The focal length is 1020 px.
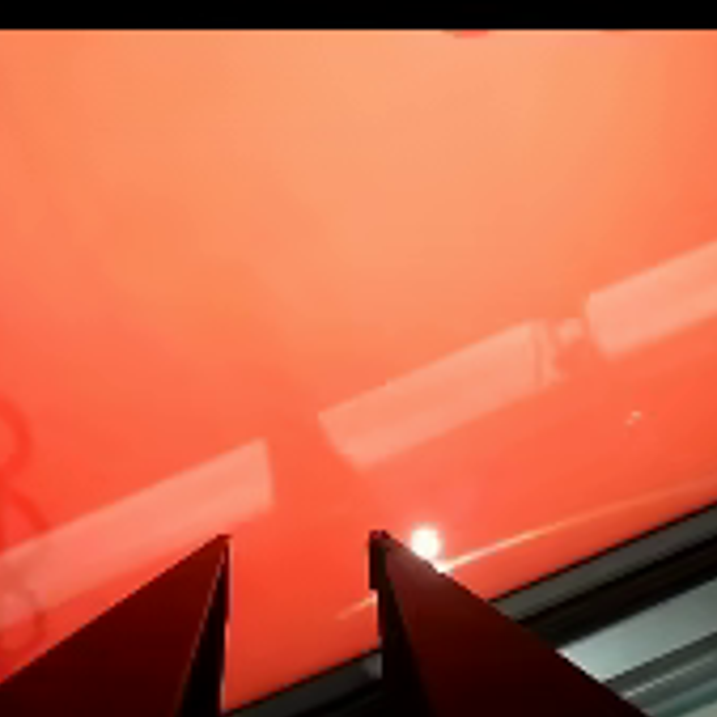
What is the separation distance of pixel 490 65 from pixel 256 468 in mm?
165

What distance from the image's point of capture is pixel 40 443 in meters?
0.36

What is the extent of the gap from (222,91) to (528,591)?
0.763ft

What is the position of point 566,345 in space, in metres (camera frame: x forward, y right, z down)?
(0.384, 0.077, -0.005)

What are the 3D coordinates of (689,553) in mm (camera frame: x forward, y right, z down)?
(429, 137, 81)

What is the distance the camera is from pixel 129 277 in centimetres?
34.9

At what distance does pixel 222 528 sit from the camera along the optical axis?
387 mm

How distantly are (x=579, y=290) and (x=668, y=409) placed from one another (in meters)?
0.06

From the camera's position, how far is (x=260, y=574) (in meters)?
0.40

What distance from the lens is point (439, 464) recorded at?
39.4cm

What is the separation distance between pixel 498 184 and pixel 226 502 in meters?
0.15

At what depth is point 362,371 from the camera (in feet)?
1.23

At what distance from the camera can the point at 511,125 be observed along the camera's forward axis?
35.4 cm

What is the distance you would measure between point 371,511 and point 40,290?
15.0 cm

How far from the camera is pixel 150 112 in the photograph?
1.090ft

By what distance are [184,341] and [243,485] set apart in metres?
0.06

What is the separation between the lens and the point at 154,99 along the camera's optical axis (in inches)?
13.04

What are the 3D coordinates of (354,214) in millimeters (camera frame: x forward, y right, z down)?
(354, -2, -50)
